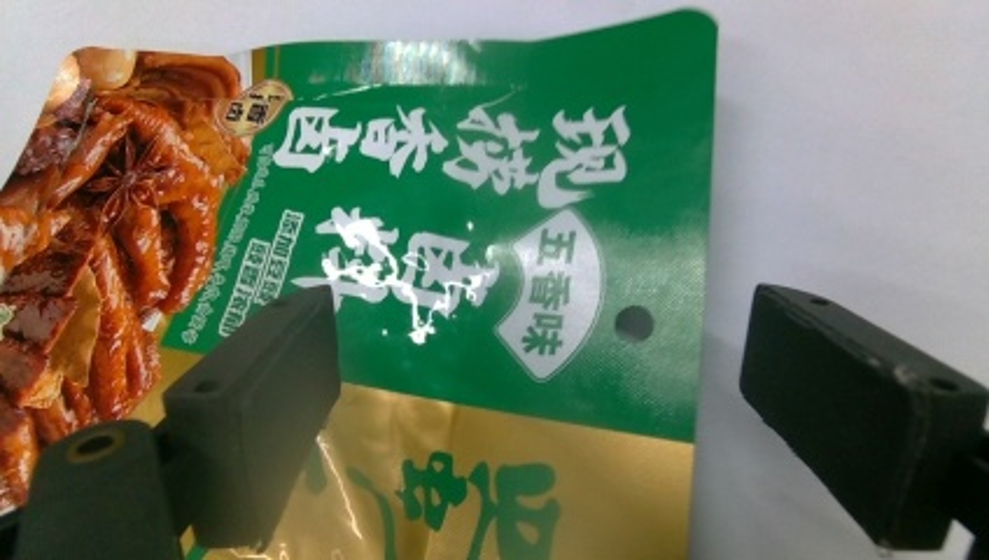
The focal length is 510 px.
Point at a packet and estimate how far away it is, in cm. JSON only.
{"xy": [472, 185], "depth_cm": 13.4}
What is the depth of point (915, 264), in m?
0.119
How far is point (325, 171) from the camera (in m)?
0.144
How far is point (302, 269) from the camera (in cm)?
13.4
